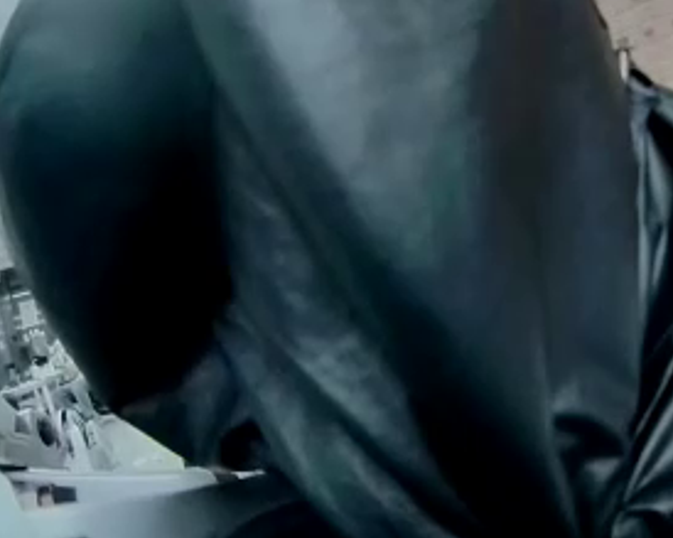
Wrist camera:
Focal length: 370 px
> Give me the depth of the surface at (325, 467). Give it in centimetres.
About 7.4cm.
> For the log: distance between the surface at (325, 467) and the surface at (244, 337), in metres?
About 0.031m.
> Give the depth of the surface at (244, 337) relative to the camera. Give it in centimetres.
About 8.3cm.
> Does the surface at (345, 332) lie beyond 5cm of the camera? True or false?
True.
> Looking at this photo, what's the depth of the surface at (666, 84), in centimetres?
About 61.8cm.
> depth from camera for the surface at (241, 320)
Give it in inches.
About 3.3in.
